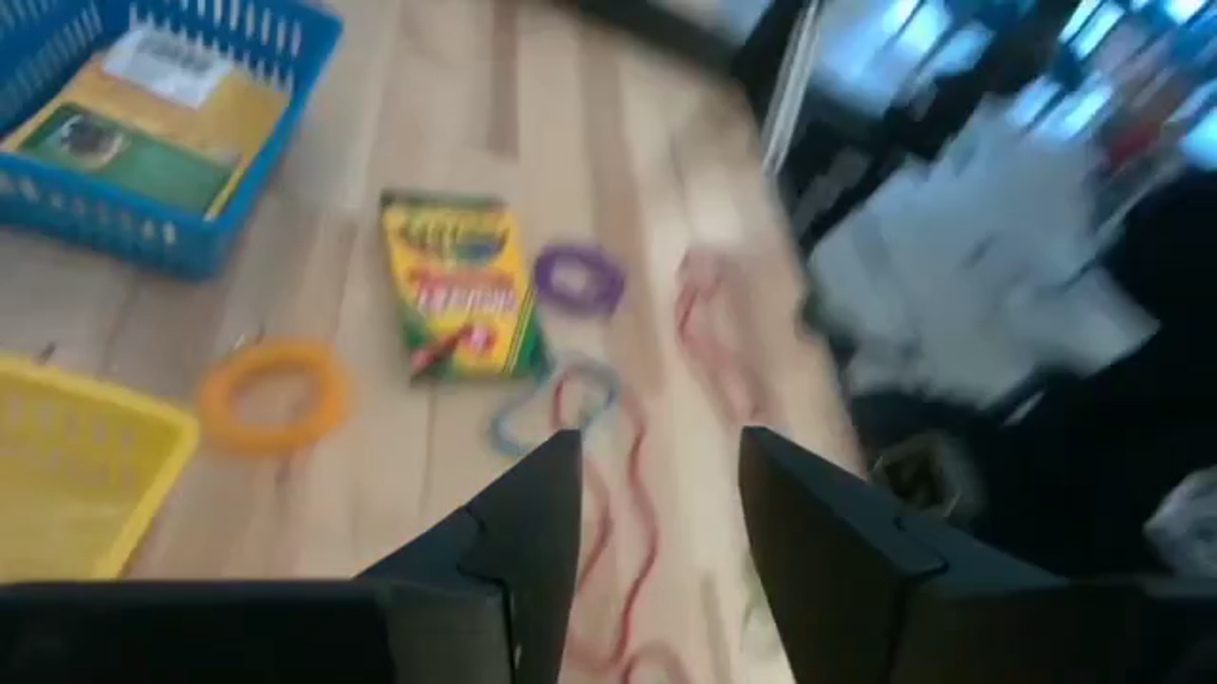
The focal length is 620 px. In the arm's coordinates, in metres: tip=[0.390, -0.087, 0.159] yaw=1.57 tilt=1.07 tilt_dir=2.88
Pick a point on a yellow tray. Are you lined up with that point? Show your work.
Yellow tray: at (99, 443)
Where the gripper would land, going straight down: (446, 652)
Offset right in the picture: about -0.122 m
Offset up in the picture: about 0.038 m
Picture right, in the arm's axes = (cos(yaw), sin(yaw)) = (cos(1.57), sin(1.57)) = (0.001, 1.000)
Picture up, in the arm's axes = (-sin(yaw), cos(yaw)) = (-1.000, 0.001)
Move = offset right * picture right + offset up * picture up = -0.122 * (0.001, 1.000) + 0.038 * (-1.000, 0.001) = (-0.038, -0.122) m
Target = tip + move = (0.390, -0.087) + (-0.038, -0.122) = (0.352, -0.209) m
Distance to move = sqrt((-0.038)^2 + (-0.122)^2) = 0.128 m
Lined up (within 0.02 m)? 0.128 >= 0.02, so no
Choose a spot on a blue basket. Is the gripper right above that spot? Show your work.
Blue basket: at (276, 35)
Where the gripper would land, going straight down: (446, 652)
Offset right in the picture: about -0.142 m
Offset up in the picture: about 0.256 m
Picture right, in the arm's axes = (cos(yaw), sin(yaw)) = (cos(1.57), sin(1.57)) = (0.001, 1.000)
Picture up, in the arm's axes = (-sin(yaw), cos(yaw)) = (-1.000, 0.001)
Move = offset right * picture right + offset up * picture up = -0.142 * (0.001, 1.000) + 0.256 * (-1.000, 0.001) = (-0.256, -0.142) m
Target = tip + move = (0.390, -0.087) + (-0.256, -0.142) = (0.134, -0.229) m
Distance to move = sqrt((-0.256)^2 + (-0.142)^2) = 0.293 m
Lined up (within 0.02 m)? 0.293 >= 0.02, so no
